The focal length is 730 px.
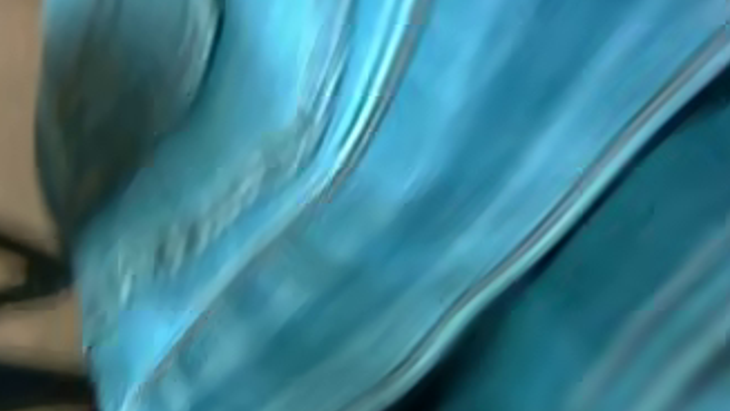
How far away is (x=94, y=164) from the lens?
244 millimetres

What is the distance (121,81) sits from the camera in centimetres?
24.4

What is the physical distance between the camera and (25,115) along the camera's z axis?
37.8 centimetres

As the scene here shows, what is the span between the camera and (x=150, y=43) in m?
0.24

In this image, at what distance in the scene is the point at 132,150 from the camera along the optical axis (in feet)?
0.81

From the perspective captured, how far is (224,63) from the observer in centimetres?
23.7

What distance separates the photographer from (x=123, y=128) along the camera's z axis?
0.807ft

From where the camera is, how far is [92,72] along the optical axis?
0.24m

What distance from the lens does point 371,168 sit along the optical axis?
0.20m
